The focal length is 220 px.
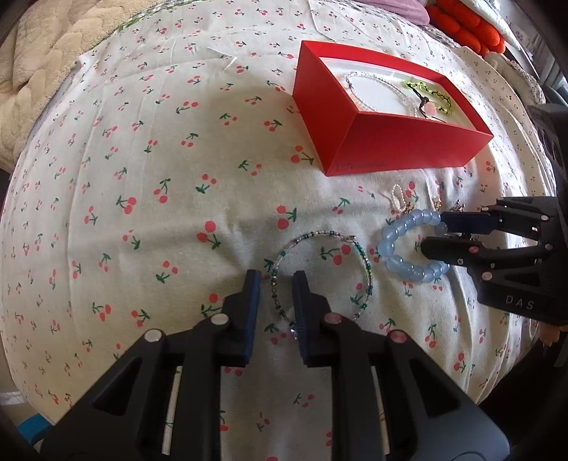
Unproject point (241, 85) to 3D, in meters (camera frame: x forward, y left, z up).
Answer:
(0.156, 0.028, 0.116)

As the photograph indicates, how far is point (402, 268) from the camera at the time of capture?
122 mm

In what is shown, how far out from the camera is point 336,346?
0.07 m

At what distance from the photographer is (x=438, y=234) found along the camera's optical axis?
136 millimetres

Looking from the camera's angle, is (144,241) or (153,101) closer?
(144,241)

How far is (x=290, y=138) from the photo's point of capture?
0.14 metres

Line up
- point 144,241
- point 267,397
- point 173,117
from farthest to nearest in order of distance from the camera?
1. point 173,117
2. point 144,241
3. point 267,397

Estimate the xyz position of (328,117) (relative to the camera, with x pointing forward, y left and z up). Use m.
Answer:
(0.116, -0.032, 0.063)

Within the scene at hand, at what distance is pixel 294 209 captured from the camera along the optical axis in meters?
0.12

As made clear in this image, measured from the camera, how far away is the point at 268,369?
0.309 ft

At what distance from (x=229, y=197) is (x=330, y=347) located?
9.4 cm

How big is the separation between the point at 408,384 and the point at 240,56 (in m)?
0.28

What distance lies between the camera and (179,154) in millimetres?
133

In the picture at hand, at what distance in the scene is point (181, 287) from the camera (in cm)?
10.6

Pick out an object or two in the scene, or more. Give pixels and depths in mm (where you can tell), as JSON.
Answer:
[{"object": "thin green-beaded bracelet", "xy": [319, 273]}, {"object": "red box", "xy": [408, 149], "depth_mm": 123}, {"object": "beige blanket", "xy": [38, 53]}, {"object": "blue bead bracelet", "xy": [408, 251]}]

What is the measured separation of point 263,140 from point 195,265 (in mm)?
89

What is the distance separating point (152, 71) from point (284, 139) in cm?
18.1

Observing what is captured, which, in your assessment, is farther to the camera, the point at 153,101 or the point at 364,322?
the point at 153,101
